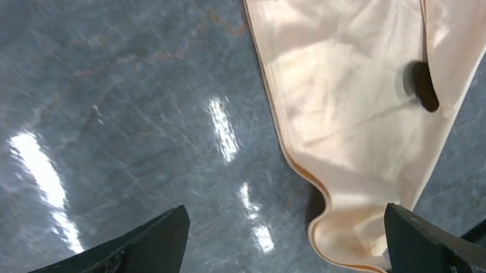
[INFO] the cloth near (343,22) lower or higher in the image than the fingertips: higher
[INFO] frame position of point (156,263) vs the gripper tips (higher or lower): lower
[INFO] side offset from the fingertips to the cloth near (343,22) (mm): right by 48
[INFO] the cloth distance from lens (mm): 303
